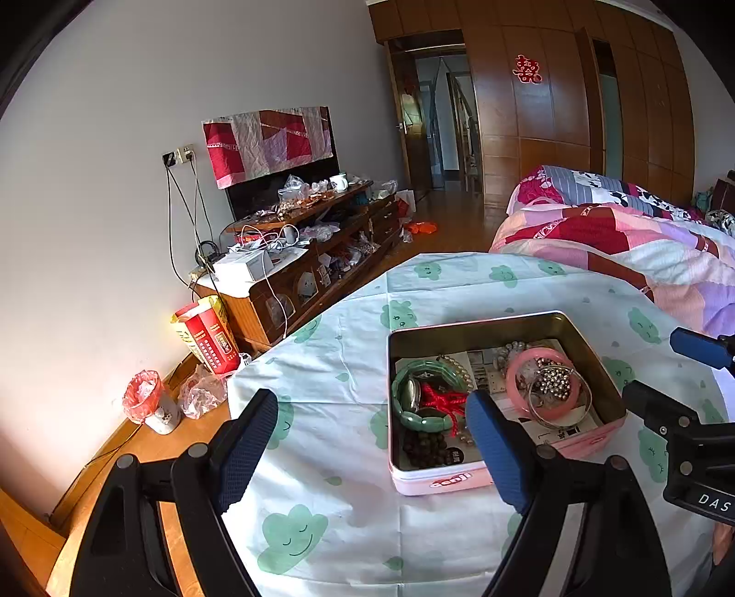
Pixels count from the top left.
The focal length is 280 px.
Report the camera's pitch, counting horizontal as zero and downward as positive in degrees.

33

